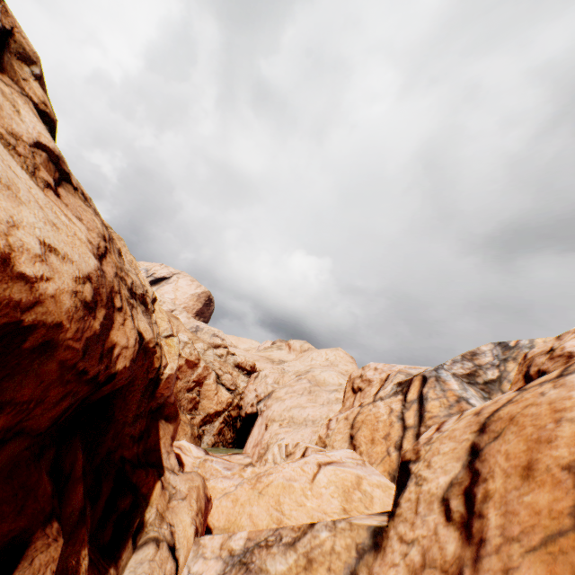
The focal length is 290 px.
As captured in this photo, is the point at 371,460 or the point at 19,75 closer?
the point at 19,75

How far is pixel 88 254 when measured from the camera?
664 cm

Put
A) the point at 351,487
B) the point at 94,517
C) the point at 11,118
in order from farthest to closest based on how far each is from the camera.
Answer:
the point at 351,487
the point at 94,517
the point at 11,118

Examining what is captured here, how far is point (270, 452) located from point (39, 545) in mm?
17441

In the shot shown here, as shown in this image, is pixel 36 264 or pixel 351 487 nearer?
pixel 36 264

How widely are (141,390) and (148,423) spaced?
2.15 meters

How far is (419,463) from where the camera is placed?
8.62 m

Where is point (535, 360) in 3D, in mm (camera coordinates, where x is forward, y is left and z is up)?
(11680, -10055, -2975)

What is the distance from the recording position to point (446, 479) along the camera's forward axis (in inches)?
281

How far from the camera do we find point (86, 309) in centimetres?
569

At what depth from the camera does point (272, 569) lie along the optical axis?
26.0 feet

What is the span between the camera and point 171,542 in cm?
920

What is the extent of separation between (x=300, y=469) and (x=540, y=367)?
11917 mm

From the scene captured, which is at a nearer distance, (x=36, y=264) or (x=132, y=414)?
(x=36, y=264)

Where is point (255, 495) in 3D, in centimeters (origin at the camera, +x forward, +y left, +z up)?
(1439, 160, -1041)

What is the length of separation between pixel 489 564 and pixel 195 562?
8753 mm

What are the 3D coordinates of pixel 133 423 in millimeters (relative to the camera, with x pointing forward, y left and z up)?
(11180, 5992, -5293)

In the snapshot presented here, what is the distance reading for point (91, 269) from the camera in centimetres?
642

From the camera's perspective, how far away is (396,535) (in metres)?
7.14

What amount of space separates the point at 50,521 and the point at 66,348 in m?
3.05

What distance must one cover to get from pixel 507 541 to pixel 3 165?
10.4 metres

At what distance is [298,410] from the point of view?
81.7 ft

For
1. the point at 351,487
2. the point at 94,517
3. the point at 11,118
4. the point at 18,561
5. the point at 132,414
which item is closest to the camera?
the point at 18,561
